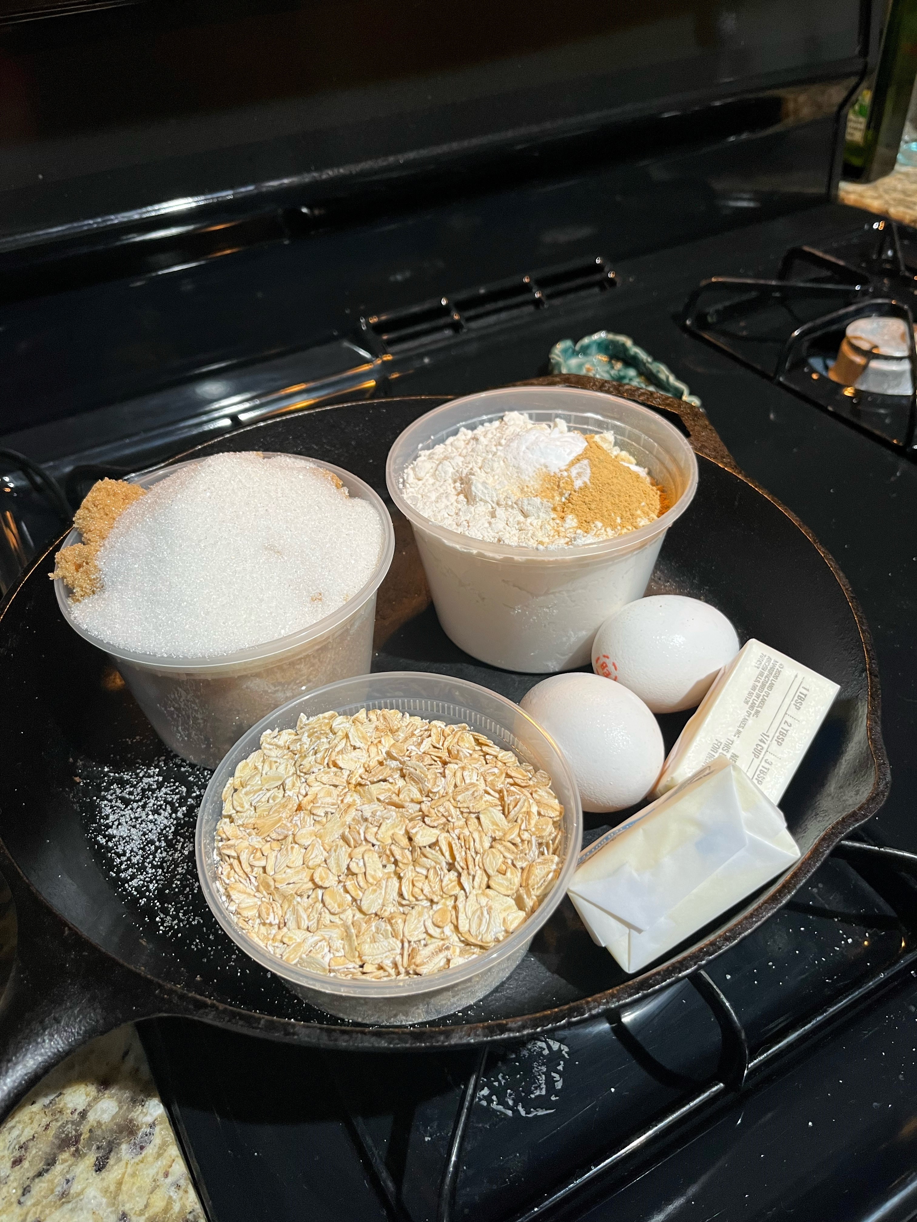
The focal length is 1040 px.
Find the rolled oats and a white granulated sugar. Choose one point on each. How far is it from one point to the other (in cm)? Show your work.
Rolled oats: pixel (383, 843), depth ≈ 32.5 cm
White granulated sugar: pixel (231, 559), depth ≈ 36.1 cm
Offset across the image ≈ 10.7 cm
Depth offset = 36.1 - 32.5 = 3.6 cm
Straight-line distance = √(offset across the image² + depth offset²) = √(10.7² + 3.6²) = 11.3 cm
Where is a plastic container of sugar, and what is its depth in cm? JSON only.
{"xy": [250, 672], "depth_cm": 35.4}
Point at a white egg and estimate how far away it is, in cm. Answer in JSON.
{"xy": [600, 737], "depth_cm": 34.8}
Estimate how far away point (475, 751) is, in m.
0.350
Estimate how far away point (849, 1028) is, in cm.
32.3
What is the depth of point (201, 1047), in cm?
31.9
